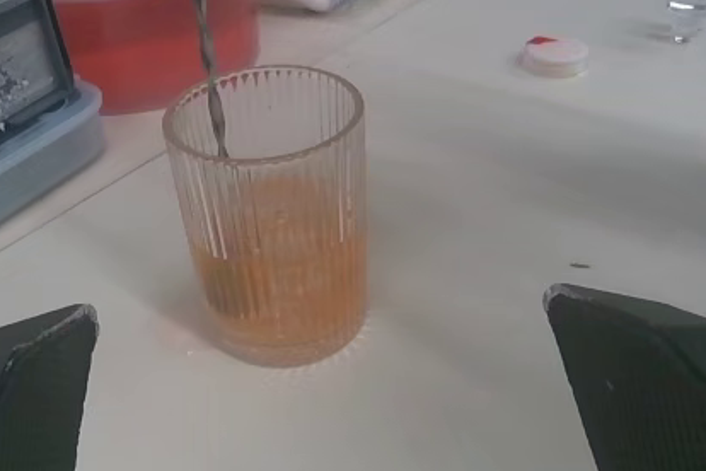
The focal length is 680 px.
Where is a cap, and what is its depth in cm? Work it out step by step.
Position in the image: (551, 53)
Opposite edges: (519, 57), (587, 57)
Size in pixels = 587 - 519 = 68 px
Actual size ≈ 3.9 cm
Depth = focal length · actual size / size in pixels = 680 · 3.9 / 68 = 39.0 cm
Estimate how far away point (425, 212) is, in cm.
32.3
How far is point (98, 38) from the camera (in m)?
0.404
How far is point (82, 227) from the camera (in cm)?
35.1
